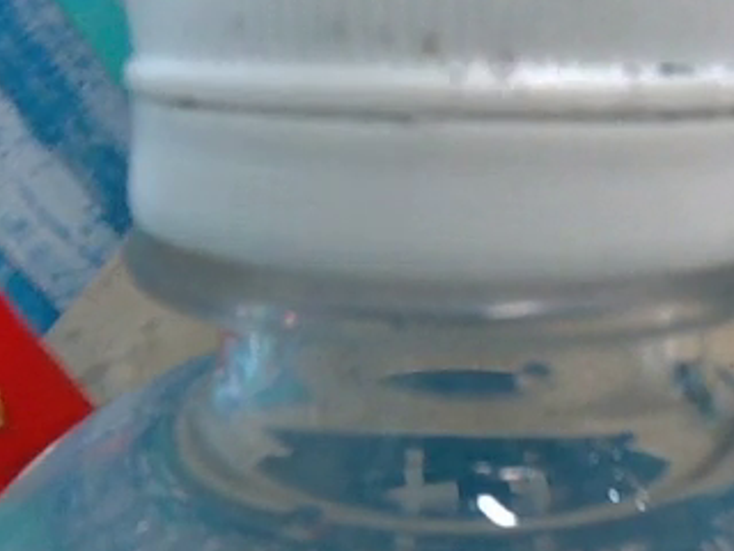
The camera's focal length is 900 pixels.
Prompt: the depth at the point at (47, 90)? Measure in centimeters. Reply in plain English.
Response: I'd say 74.5 centimeters.

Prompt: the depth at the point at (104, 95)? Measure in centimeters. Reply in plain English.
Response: I'd say 79.0 centimeters.

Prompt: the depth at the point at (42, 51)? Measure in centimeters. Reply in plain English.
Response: I'd say 74.7 centimeters.

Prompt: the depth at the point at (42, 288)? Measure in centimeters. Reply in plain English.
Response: I'd say 71.1 centimeters.

